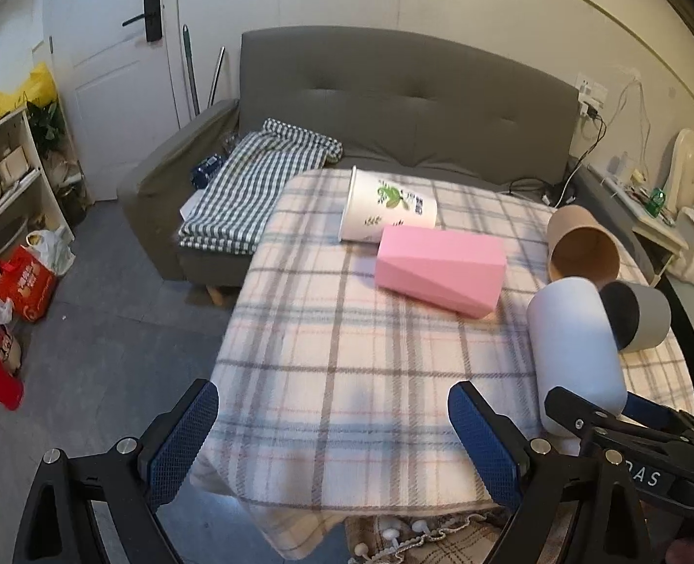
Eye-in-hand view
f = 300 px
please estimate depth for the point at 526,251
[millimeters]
It's 311 millimeters away.
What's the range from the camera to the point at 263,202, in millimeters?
Somewhere near 667 millimeters.
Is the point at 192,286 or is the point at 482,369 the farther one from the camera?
Probably the point at 192,286.
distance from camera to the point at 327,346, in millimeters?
208 millimeters or so.
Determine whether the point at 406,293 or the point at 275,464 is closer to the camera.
The point at 275,464 is closer to the camera.
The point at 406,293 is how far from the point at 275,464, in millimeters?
About 157 millimeters, straight-line.
